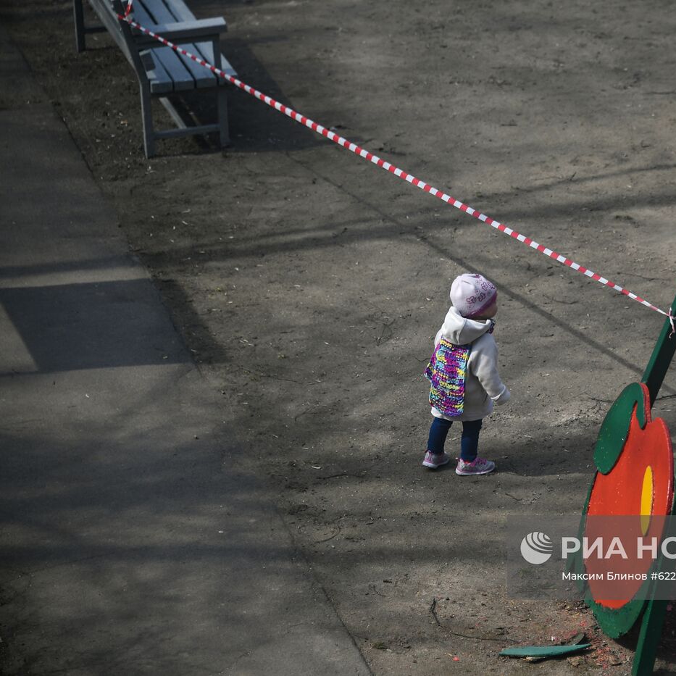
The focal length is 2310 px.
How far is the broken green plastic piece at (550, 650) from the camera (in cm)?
1008.6
